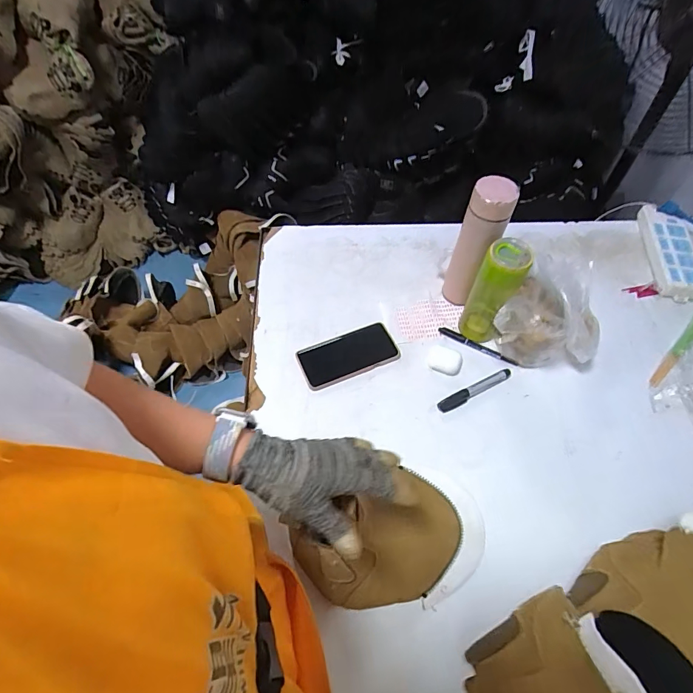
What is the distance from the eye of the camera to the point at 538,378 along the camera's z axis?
0.705 metres

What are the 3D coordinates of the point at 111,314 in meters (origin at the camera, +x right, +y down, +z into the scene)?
(-0.903, -0.124, 1.631)

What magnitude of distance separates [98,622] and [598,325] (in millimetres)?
818

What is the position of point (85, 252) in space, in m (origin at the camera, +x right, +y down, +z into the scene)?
(-1.197, -0.432, 1.946)

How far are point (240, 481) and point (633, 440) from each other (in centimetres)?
59.9

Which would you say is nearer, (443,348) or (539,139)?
(443,348)

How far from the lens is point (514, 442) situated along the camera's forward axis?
2.135 feet

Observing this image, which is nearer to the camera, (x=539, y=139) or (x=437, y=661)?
(x=437, y=661)

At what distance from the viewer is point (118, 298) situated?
5.451 feet

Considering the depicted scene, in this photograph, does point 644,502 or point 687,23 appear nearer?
point 644,502

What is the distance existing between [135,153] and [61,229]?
0.471m

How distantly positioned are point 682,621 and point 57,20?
2.191 m

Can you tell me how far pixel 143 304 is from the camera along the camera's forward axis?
1654 mm

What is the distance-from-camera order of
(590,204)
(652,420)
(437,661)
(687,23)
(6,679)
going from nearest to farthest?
(6,679) → (437,661) → (652,420) → (687,23) → (590,204)

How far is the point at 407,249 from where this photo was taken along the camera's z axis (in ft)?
2.896

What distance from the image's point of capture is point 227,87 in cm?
146.2

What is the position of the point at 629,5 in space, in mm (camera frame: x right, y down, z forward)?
(940, -1133, 1410)

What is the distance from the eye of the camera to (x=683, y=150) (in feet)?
3.819

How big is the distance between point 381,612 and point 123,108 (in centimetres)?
206.5

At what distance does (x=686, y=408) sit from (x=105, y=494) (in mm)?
814

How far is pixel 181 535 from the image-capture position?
243 mm

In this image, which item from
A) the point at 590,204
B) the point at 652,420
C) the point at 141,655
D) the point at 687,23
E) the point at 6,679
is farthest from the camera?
the point at 590,204

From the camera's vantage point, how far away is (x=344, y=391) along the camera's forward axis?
68.7cm
